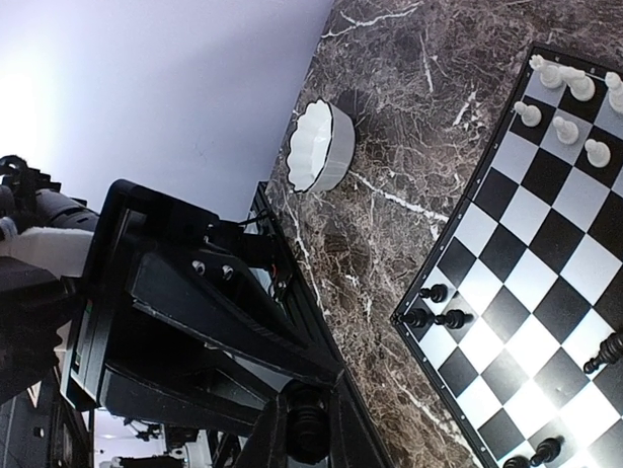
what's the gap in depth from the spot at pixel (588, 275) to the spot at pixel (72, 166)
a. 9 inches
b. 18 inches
b. 18 inches

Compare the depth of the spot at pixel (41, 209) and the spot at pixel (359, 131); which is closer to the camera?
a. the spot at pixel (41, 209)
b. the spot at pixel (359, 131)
a. the spot at pixel (41, 209)

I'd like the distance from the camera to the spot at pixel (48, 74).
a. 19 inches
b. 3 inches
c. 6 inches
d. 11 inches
a. 19 inches

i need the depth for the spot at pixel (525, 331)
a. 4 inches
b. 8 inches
b. 8 inches

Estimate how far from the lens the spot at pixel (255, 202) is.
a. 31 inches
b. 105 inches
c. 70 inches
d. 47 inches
a. 31 inches

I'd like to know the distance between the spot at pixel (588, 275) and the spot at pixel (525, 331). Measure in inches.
2 inches

